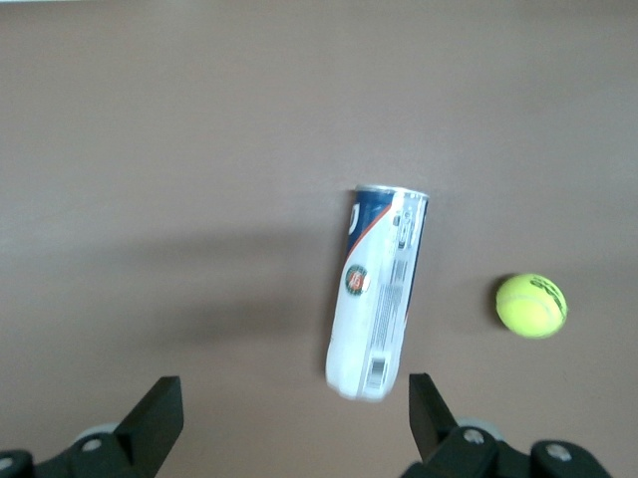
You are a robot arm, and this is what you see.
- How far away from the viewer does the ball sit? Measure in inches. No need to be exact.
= 15
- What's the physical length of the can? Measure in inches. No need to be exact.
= 8
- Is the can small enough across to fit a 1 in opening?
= no
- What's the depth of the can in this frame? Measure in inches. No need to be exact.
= 14
